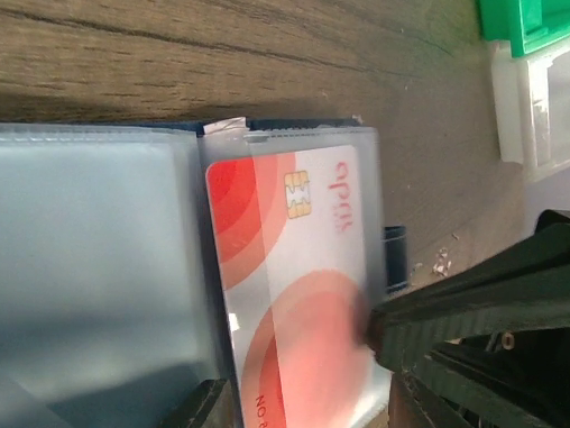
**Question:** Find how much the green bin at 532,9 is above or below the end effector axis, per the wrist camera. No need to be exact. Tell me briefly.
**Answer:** Around 0.09 m up, I think.

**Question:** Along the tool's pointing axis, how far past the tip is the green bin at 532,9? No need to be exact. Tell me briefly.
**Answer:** Approx. 0.30 m.

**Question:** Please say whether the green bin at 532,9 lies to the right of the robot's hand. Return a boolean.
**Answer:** True

